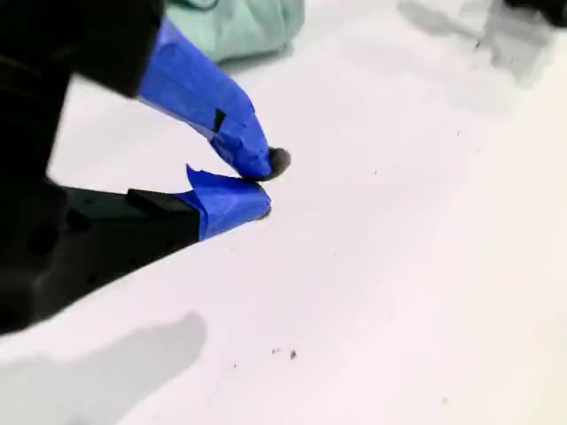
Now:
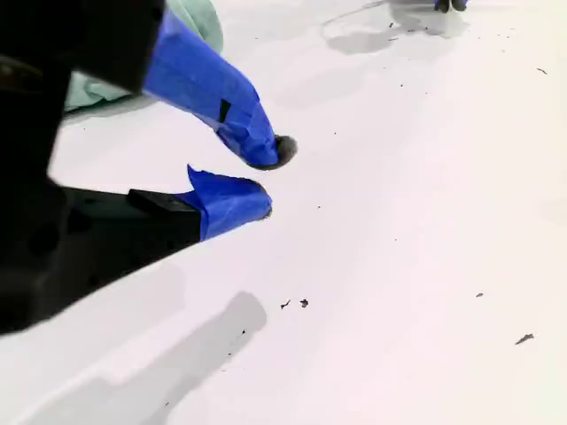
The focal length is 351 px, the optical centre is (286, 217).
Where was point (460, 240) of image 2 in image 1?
[450, 327]
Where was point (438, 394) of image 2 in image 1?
out of view
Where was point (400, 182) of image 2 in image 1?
[421, 249]
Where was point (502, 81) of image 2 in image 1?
out of view
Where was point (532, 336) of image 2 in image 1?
out of view
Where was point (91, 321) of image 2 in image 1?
[128, 298]
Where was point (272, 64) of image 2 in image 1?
[347, 64]
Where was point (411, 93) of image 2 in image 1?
[470, 147]
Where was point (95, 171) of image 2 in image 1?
[155, 144]
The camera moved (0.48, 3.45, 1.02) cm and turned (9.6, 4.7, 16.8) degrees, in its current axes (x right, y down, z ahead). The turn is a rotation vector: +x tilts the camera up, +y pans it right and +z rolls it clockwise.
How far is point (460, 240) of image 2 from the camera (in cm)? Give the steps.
In image 1: (450, 327)
Lens distortion: small
With the camera's turn undone = (450, 327) rotated by (-9.6, -4.7, -16.8) degrees = (458, 339)
Parallax in y = 339 − 240 = 99 px
Pixels from centre = 339 − 217 = 122 px
Depth = (focal length × move down − pixels from centre × move ahead) ÷ parallax = (351 × 3.45 − 122 × 1.02) ÷ 99 = (1210.95 − 124.44) ÷ 99 = 1086.51 ÷ 99 = 11.0 cm
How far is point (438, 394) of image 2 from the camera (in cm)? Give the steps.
In image 1: out of view, so can't triangulate
Estimated depth ≈ 8.1 cm
